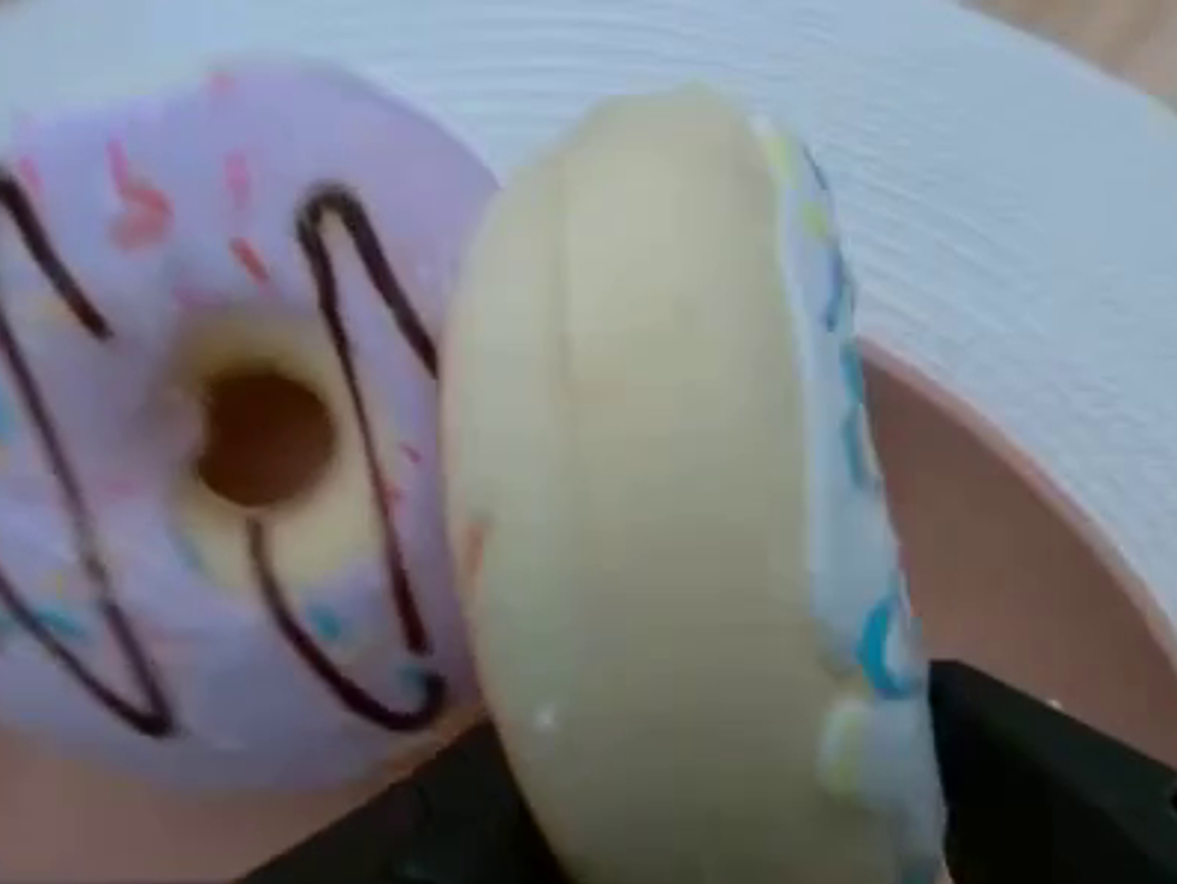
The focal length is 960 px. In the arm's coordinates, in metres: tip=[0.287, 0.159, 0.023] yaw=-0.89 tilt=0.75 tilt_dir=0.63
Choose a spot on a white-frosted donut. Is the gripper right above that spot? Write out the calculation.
White-frosted donut: pixel (689, 550)
Where the gripper would land: (770, 711)
Gap right in the image ≈ -0.011 m
Gap up in the image ≈ 0.000 m
Image right, in the arm's axes = (cos(yaw), sin(yaw)) = (cos(-0.89), sin(-0.89)) = (0.629, -0.777)
Image up, in the arm's axes = (-sin(yaw), cos(yaw)) = (0.777, 0.629)
Move = gap right · image right + gap up · image up = -0.011 · (0.629, -0.777) + 0.000 · (0.777, 0.629) = (-0.007, 0.009) m
Target = tip + move = (0.287, 0.159) + (-0.007, 0.009) = (0.280, 0.168) m
Distance to move = √((-0.007)² + 0.009²) = 0.011 m
Lined up (within 0.02 m)? 0.011 < 0.02, so yes
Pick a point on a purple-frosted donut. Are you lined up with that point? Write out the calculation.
Purple-frosted donut: pixel (173, 446)
Where the gripper would land: (770, 711)
Gap right in the image ≈ -0.063 m
Gap up in the image ≈ 0.023 m
Image right, in the arm's axes = (cos(yaw), sin(yaw)) = (cos(-0.89), sin(-0.89)) = (0.629, -0.777)
Image up, in the arm's axes = (-sin(yaw), cos(yaw)) = (0.777, 0.629)
Move = gap right · image right + gap up · image up = -0.063 · (0.629, -0.777) + 0.023 · (0.777, 0.629) = (-0.022, 0.063) m
Target = tip + move = (0.287, 0.159) + (-0.022, 0.063) = (0.265, 0.222) m
Distance to move = √((-0.022)² + 0.063²) = 0.067 m
Lined up (within 0.02 m)? 0.067 ≥ 0.02, so no
